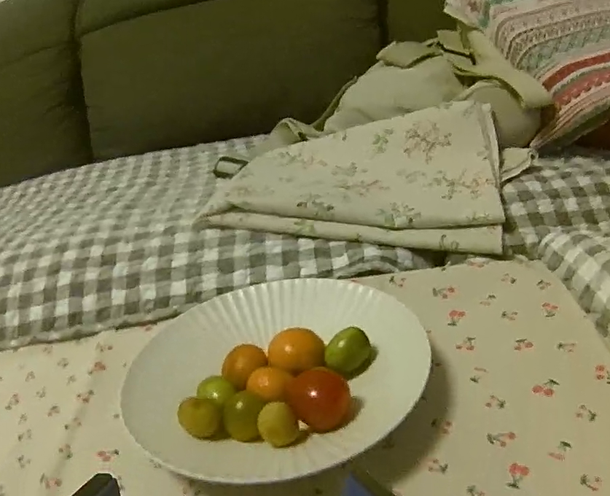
Question: how far away is the spot at x=222, y=89 from the spot at x=437, y=454
(Unit: cm)
Answer: 77.5 centimetres

Question: From this vantage point, how far off is the spot at x=150, y=282? (Unit: cm)
Answer: 50.5 centimetres

Question: Check whether the distance from the camera to the spot at x=118, y=383 exceeds 17 centimetres.
Answer: yes

Question: Going by depth from the camera, is the spot at x=222, y=89 the nearer one relative to the spot at x=437, y=454?
Answer: no

Question: how far the spot at x=150, y=282 from the spot at x=134, y=488
(Unit: cm)
Answer: 22.9 centimetres

Question: Are the camera and the spot at x=465, y=114 separated by more than 24 centimetres?
Answer: yes

Question: Could you estimate how much farther the spot at x=149, y=170 is from the camera than the spot at x=134, y=488? (Unit: cm)
Answer: 52.6 centimetres

